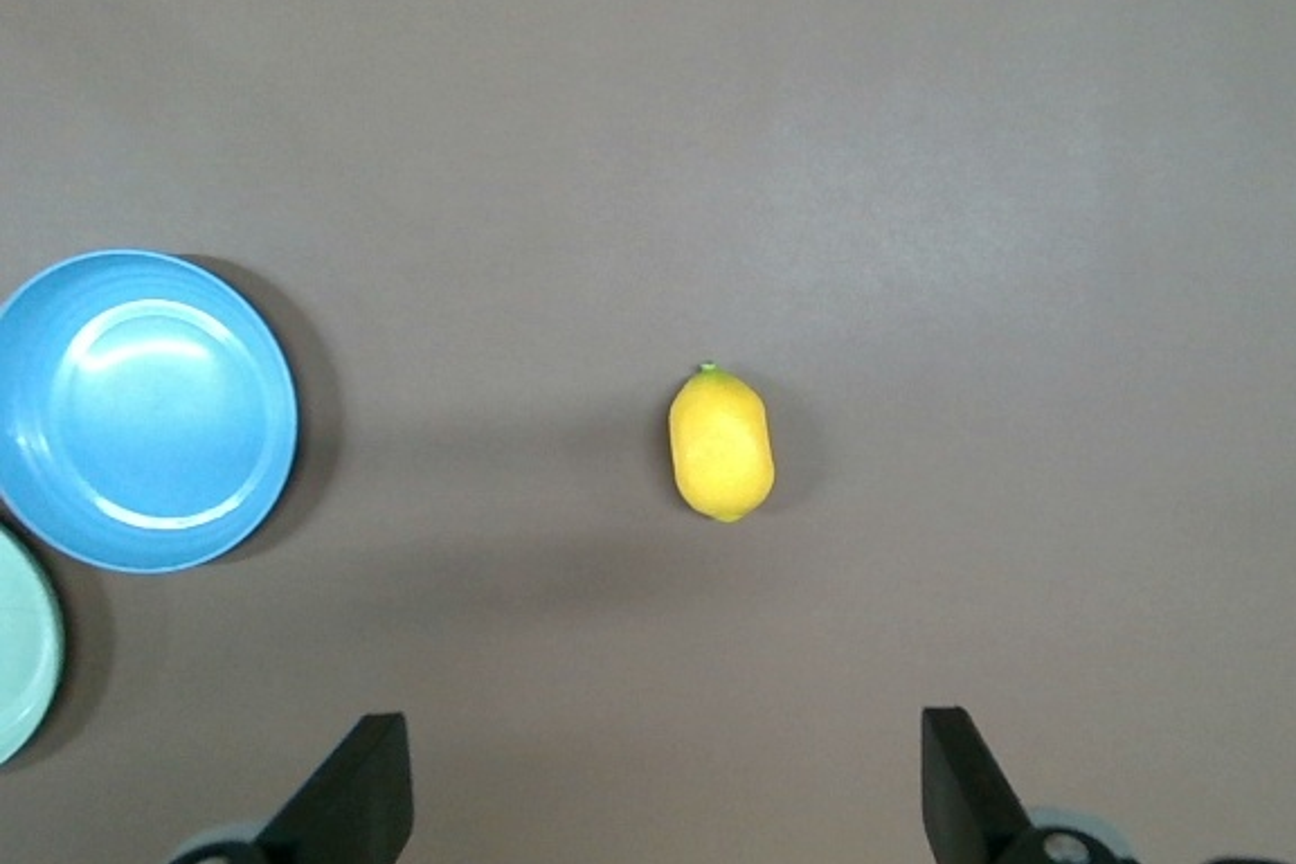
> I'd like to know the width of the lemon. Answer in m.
0.055 m
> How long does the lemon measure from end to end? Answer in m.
0.092 m
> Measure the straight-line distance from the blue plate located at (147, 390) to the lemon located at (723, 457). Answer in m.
0.362 m
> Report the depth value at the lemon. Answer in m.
0.475 m
